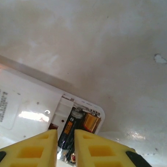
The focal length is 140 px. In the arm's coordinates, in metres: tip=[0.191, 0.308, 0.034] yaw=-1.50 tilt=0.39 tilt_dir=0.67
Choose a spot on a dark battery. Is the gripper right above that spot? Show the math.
Dark battery: at (67, 128)
Going straight down, the gripper lands at: (70, 128)
Error right in the picture ≈ -0.002 m
Error up in the picture ≈ -0.001 m
Picture right, in the arm's axes = (cos(yaw), sin(yaw)) = (cos(-1.50), sin(-1.50)) = (0.071, -0.997)
Picture up, in the arm's axes = (-sin(yaw), cos(yaw)) = (0.997, 0.071)
Move = error right * picture right + error up * picture up = -0.002 * (0.071, -0.997) + (-0.001) * (0.997, 0.071) = (-0.001, 0.002) m
New position = tip + move = (0.191, 0.308) + (-0.001, 0.002) = (0.190, 0.310) m
Distance to move = sqrt((-0.001)^2 + 0.002^2) = 0.002 m
Lined up (within 0.02 m)? 0.002 < 0.02, so yes
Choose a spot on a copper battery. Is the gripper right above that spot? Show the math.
Copper battery: at (91, 121)
Going straight down, the gripper lands at: (70, 128)
Error right in the picture ≈ 0.015 m
Error up in the picture ≈ 0.006 m
Picture right, in the arm's axes = (cos(yaw), sin(yaw)) = (cos(-1.50), sin(-1.50)) = (0.071, -0.997)
Picture up, in the arm's axes = (-sin(yaw), cos(yaw)) = (0.997, 0.071)
Move = error right * picture right + error up * picture up = 0.015 * (0.071, -0.997) + 0.006 * (0.997, 0.071) = (0.007, -0.015) m
New position = tip + move = (0.191, 0.308) + (0.007, -0.015) = (0.198, 0.293) m
Distance to move = sqrt(0.007^2 + (-0.015)^2) = 0.017 m
Lined up (within 0.02 m)? 0.017 < 0.02, so yes
